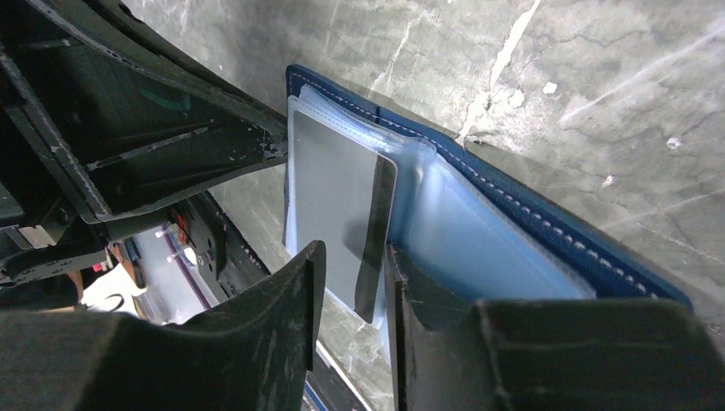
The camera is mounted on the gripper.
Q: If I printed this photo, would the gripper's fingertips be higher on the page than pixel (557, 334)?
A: yes
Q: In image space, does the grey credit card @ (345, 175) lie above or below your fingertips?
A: above
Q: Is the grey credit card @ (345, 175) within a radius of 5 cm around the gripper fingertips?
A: yes
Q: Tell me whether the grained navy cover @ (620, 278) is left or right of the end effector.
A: right
